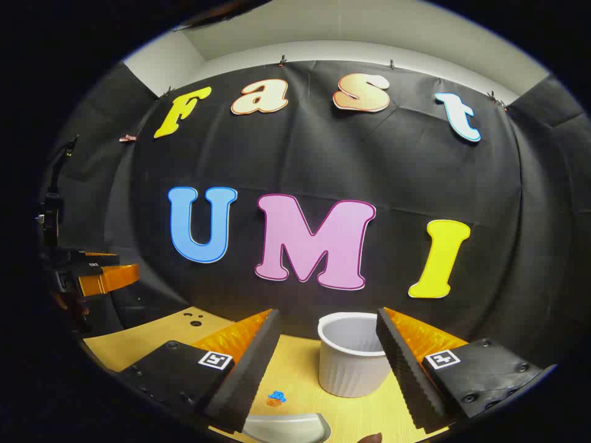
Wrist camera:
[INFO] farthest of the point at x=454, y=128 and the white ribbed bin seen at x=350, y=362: The point at x=454, y=128.
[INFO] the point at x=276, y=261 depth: 0.623 metres.
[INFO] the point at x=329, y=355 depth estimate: 0.320 metres.
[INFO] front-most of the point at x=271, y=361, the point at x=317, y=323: The point at x=271, y=361.
